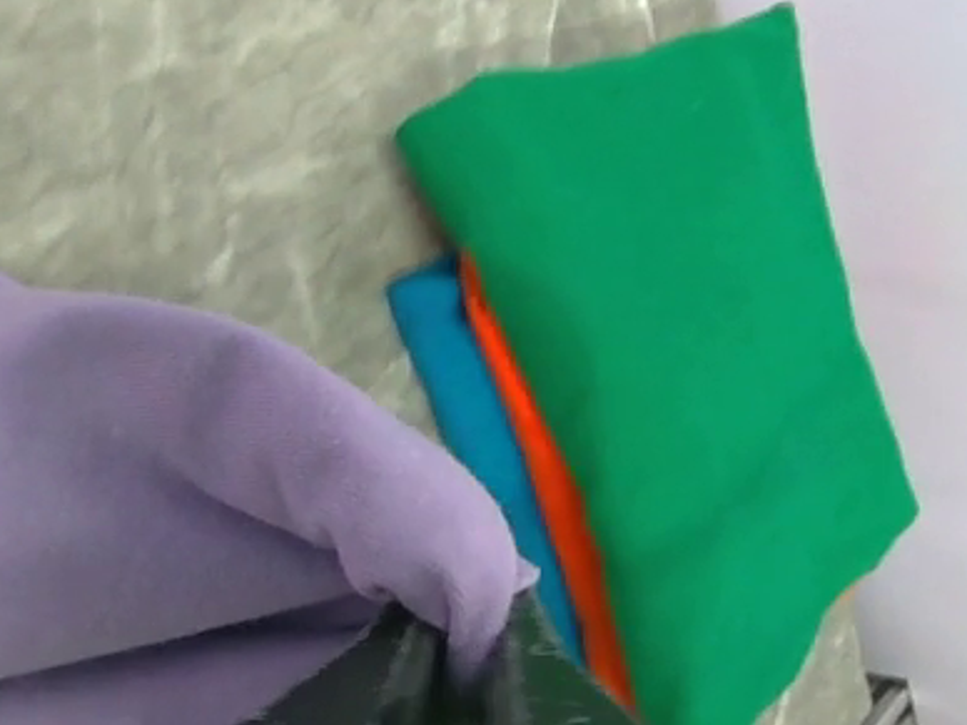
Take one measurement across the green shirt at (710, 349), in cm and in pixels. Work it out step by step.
True size: about 22.6 cm
Opposite edges: (589, 66), (823, 613)
Size in pixels = sqrt((823 - 589)^2 + (613 - 66)^2) = 595 px
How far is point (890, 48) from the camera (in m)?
0.445
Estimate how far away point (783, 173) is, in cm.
38.8
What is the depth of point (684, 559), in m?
0.314
